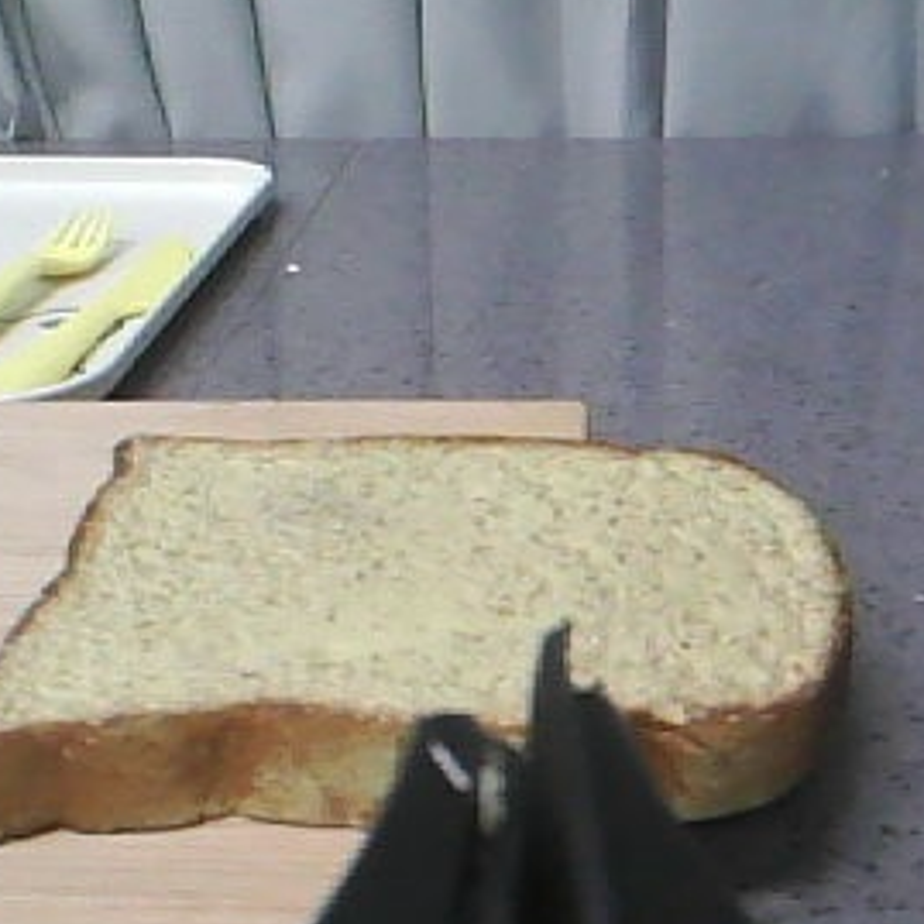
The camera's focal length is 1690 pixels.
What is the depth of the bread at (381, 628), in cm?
28.2
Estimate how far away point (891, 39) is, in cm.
73.7
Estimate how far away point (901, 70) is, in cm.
74.6
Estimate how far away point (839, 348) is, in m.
0.505
